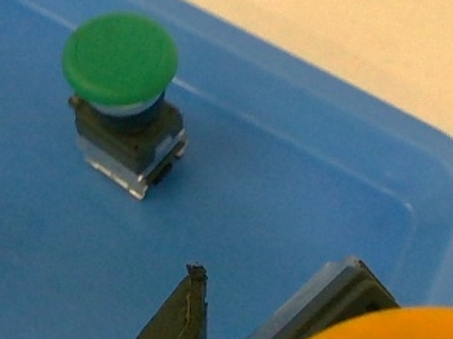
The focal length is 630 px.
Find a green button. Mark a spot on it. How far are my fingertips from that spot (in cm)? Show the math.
Where the fingertips would meet: at (327, 302), depth ≈ 10.1 cm
Green button: at (120, 56), depth ≈ 20.5 cm
Ahead = object depth - fingertip depth = 20.5 - 10.1 = 10.4 cm
Right of the fingertips ≈ -5.9 cm
Down from the fingertips ≈ -5.7 cm
Straight-line distance = √(ahead² + right² + down²) = √(10.4² + (-5.9)² + (-5.7)²) = 13.2 cm
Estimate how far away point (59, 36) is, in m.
0.30
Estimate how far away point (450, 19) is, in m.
0.34
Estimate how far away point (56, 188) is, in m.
0.26
